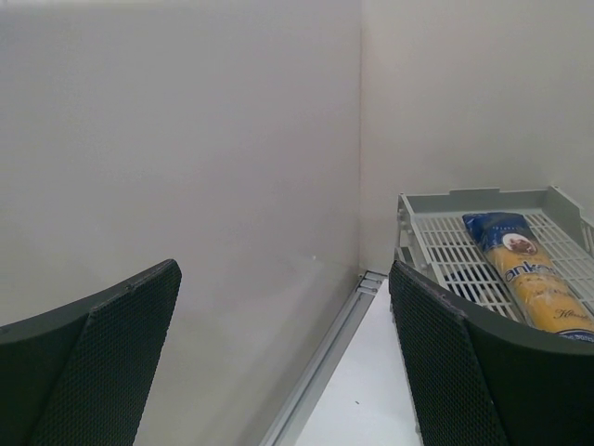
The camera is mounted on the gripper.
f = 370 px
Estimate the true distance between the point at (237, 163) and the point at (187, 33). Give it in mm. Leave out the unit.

129

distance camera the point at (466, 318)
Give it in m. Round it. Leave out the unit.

0.09

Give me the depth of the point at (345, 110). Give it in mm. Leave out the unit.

608

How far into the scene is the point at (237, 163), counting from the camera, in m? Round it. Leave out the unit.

0.38

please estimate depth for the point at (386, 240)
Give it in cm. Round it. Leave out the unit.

79

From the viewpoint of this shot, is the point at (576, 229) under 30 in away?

Yep

